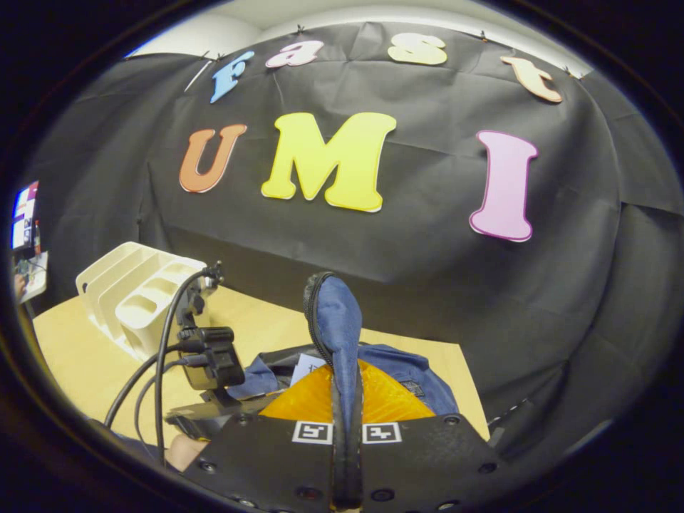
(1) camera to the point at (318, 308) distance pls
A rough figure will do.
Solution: 14 centimetres
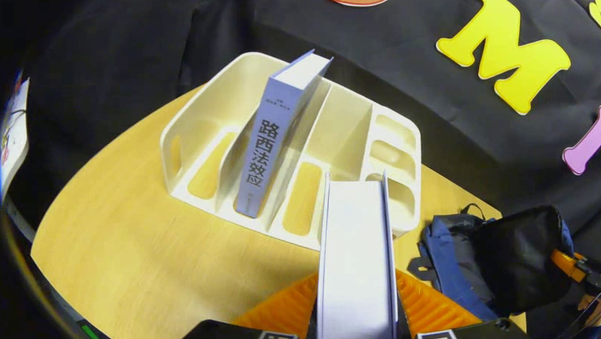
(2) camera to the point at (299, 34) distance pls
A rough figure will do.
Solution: 54 centimetres
